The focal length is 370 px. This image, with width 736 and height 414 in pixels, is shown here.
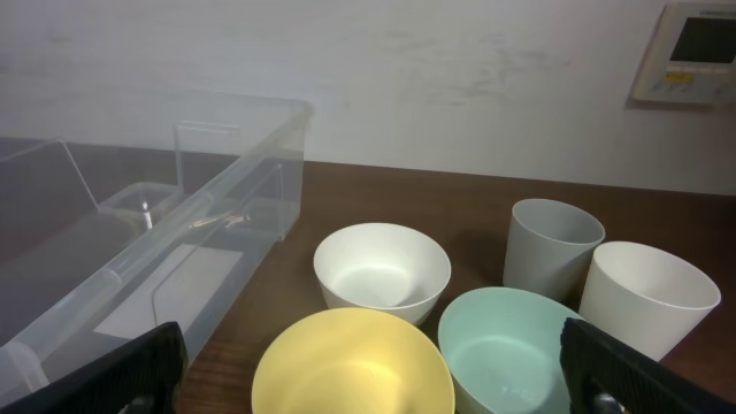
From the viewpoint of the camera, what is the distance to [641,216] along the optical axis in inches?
20.43

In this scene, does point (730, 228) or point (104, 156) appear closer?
point (104, 156)

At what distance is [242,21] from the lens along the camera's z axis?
53.6 cm

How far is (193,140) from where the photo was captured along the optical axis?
47.2cm

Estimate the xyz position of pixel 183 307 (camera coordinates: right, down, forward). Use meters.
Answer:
(-0.117, 0.066, 0.239)

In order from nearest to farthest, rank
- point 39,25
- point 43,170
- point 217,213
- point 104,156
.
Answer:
point 217,213 < point 43,170 < point 104,156 < point 39,25

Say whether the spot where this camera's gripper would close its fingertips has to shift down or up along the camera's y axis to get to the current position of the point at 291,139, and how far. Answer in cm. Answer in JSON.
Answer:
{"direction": "up", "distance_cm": 10.0}

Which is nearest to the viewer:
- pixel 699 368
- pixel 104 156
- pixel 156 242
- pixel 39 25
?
pixel 156 242

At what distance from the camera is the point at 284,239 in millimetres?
428

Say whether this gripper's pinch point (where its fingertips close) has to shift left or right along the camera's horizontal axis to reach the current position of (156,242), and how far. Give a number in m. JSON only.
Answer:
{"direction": "left", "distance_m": 0.106}

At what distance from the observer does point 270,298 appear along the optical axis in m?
0.346

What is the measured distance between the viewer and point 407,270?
1.224 feet

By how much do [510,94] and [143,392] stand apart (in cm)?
57.4

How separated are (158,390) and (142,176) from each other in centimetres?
50.2

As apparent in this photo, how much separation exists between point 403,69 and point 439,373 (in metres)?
0.435

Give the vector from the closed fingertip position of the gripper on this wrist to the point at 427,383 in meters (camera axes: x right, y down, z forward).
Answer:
(0.042, 0.083, 0.152)

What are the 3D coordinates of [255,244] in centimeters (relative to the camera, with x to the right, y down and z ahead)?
(-10.4, 3.7, 35.7)

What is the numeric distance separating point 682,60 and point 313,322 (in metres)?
0.590

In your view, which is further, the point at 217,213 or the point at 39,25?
the point at 39,25

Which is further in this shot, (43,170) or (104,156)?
(104,156)

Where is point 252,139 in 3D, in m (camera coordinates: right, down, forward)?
(-0.139, -0.081, 0.461)

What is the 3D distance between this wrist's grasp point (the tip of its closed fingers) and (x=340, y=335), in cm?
18.8

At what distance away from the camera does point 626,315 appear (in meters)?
0.258

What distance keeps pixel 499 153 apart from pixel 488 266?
0.252 meters

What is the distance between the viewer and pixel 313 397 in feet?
0.846

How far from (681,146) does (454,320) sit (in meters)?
0.521

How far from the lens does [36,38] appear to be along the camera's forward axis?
57.7 centimetres
